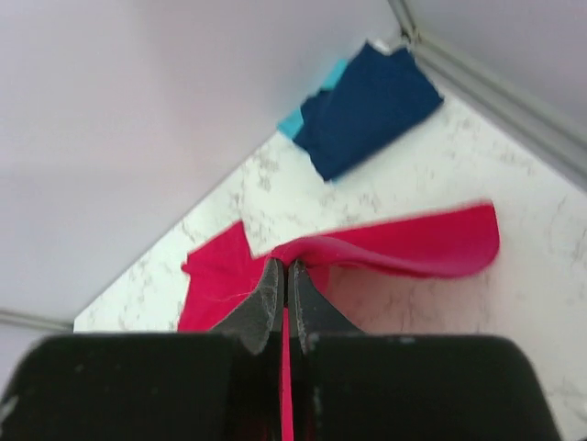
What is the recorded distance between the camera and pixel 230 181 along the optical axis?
2.798 ft

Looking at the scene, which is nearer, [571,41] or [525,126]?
[571,41]

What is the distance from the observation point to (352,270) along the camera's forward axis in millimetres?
555

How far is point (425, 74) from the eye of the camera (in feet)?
1.923

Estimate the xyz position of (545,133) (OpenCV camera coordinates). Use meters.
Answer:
(0.337, -0.116, 0.471)

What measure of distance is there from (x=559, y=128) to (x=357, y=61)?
0.346m

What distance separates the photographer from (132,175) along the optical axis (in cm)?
79.0

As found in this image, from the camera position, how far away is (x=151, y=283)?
2.874ft

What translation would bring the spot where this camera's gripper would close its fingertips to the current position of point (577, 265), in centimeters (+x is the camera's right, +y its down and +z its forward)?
(31.7, 2.7, 24.2)

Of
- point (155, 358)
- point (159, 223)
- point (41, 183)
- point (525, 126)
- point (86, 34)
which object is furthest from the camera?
point (159, 223)

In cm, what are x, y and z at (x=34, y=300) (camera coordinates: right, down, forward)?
(-69.4, 21.4, 95.5)

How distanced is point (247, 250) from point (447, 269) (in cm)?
38.7

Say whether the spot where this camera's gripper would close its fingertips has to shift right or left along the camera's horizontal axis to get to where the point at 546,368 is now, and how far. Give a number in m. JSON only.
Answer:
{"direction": "right", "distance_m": 0.268}

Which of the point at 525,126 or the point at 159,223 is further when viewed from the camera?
the point at 159,223

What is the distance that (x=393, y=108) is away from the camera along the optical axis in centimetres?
59.2

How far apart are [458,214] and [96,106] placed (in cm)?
64.9

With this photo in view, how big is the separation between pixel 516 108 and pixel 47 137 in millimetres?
807

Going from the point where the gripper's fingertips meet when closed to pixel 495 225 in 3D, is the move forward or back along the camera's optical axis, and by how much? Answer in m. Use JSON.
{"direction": "forward", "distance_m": 0.302}

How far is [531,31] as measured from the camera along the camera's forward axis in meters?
0.426

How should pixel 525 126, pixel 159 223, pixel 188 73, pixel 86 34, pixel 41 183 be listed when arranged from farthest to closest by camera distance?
pixel 159 223 → pixel 41 183 → pixel 188 73 → pixel 86 34 → pixel 525 126

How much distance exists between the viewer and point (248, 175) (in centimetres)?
82.3

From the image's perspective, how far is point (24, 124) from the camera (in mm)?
647

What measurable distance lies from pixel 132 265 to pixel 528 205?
35.73 inches

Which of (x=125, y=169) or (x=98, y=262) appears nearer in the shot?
(x=125, y=169)

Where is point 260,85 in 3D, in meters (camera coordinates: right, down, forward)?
(-0.066, -0.279, 0.738)

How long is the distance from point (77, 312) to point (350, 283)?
88.5cm

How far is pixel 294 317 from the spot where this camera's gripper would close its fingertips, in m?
0.059
